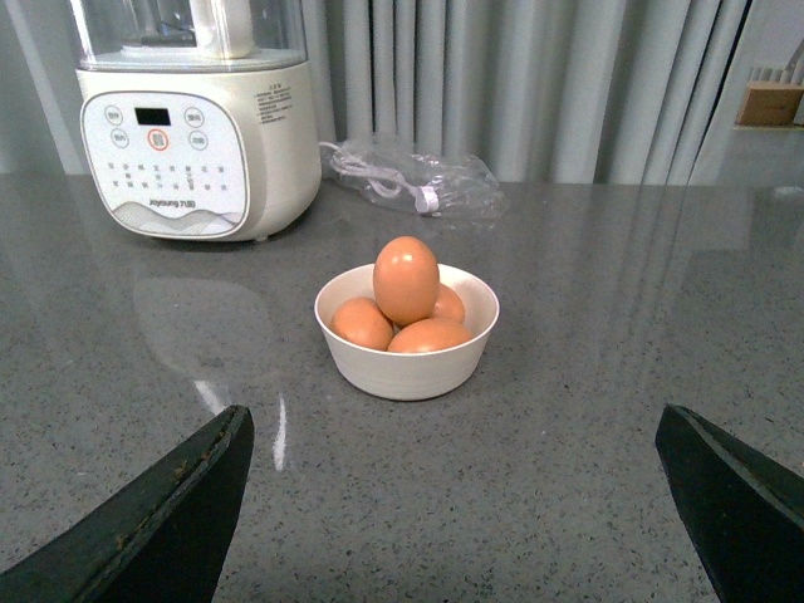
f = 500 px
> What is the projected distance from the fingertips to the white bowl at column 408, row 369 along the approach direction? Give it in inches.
5.9
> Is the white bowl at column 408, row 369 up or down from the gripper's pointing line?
down
